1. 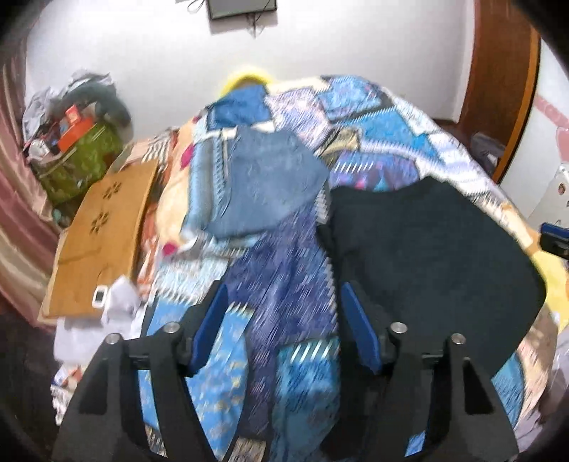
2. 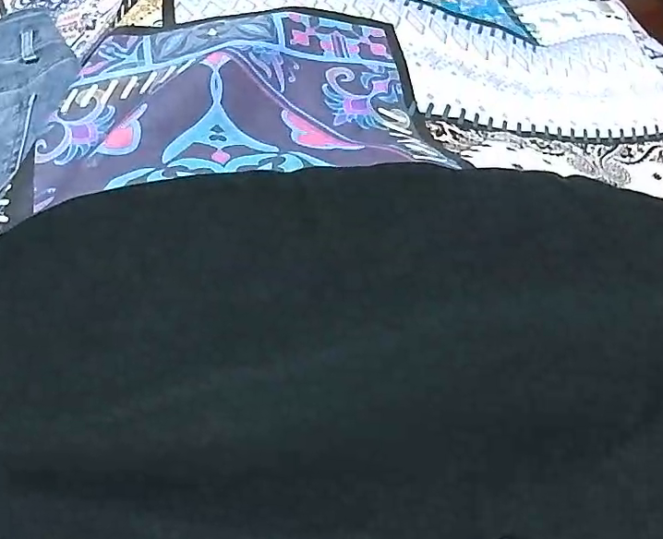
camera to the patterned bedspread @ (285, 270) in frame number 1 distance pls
10.5 inches
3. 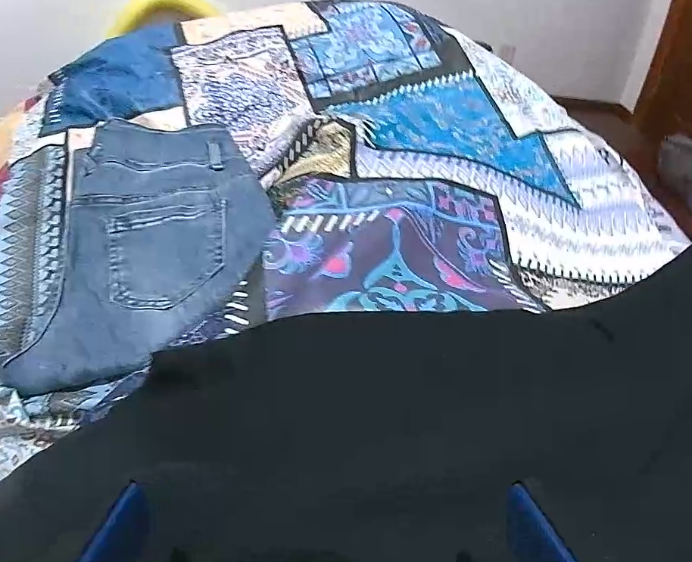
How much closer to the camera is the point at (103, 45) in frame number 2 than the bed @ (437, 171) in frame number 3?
4.2 inches
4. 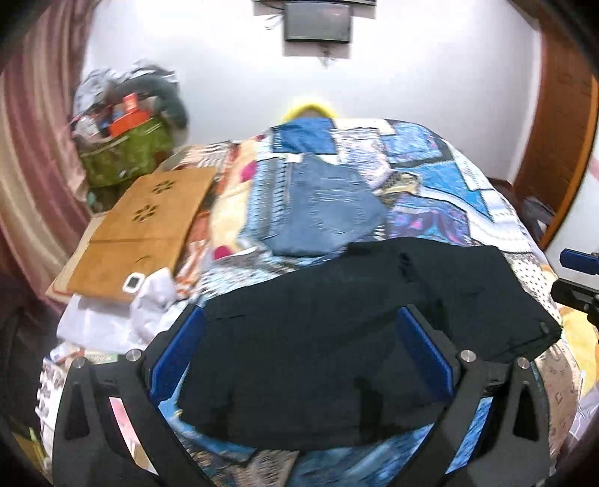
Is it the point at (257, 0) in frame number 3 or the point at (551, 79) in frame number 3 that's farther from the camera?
the point at (551, 79) in frame number 3
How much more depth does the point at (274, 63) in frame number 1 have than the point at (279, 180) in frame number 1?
26.9 inches
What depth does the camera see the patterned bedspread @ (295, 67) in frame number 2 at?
11.0 inches
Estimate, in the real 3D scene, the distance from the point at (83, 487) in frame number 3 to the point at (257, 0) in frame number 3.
57.8 inches
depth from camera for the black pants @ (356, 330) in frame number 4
8.3 inches
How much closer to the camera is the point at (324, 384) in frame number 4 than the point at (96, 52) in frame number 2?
3.7 inches
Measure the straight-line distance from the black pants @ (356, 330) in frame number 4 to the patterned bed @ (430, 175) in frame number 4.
16.7 inches
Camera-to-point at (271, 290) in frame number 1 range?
10.2 inches
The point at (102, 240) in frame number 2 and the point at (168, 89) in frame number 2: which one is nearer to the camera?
the point at (102, 240) in frame number 2
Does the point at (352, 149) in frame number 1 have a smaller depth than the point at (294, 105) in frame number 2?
no
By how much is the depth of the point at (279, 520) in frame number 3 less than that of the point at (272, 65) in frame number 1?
38.8 inches
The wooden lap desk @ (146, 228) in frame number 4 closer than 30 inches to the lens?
yes
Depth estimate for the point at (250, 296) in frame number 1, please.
10.7 inches
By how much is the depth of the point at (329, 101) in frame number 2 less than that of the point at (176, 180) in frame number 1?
8.2 inches
